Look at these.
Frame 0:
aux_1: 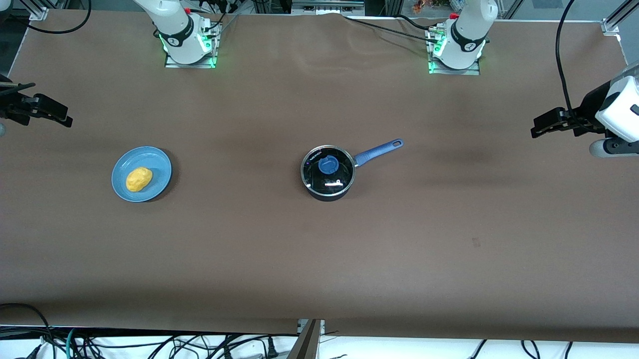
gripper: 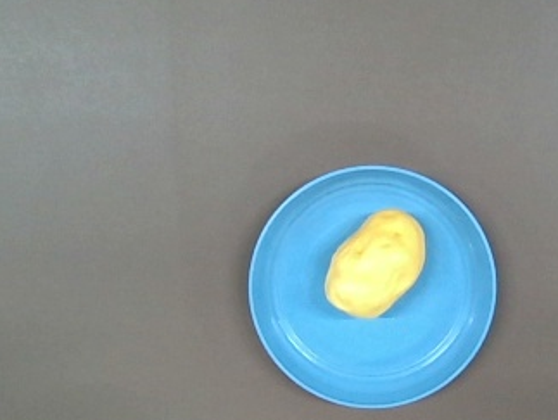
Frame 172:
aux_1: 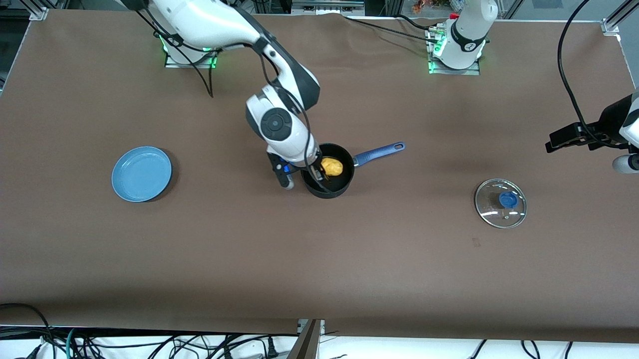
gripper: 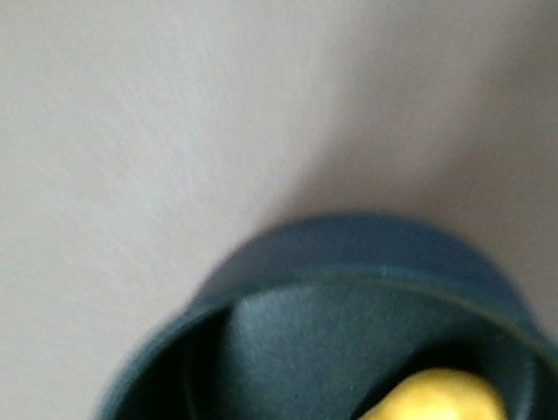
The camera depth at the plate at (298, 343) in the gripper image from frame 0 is 56.1 cm.
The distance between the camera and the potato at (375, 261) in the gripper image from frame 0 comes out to 50.3 cm.
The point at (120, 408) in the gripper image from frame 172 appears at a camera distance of 19.2 cm.
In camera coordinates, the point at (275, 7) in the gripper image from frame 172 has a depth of 24.8 cm.
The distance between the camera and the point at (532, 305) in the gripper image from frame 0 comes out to 53.9 cm.
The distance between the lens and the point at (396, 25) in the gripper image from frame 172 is 24.3 cm.
